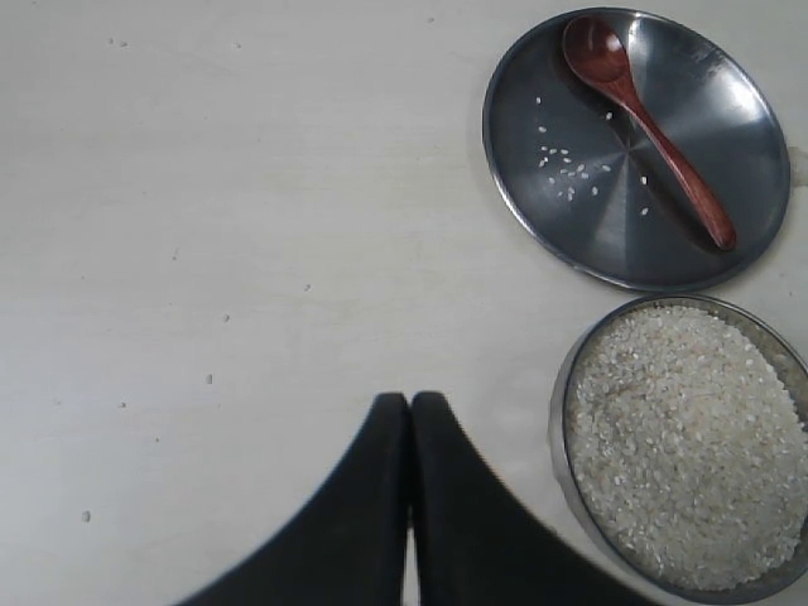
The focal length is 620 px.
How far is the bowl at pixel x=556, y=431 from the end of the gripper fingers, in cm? Approximately 19.0 centimeters
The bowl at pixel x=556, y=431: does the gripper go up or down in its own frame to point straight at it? Down
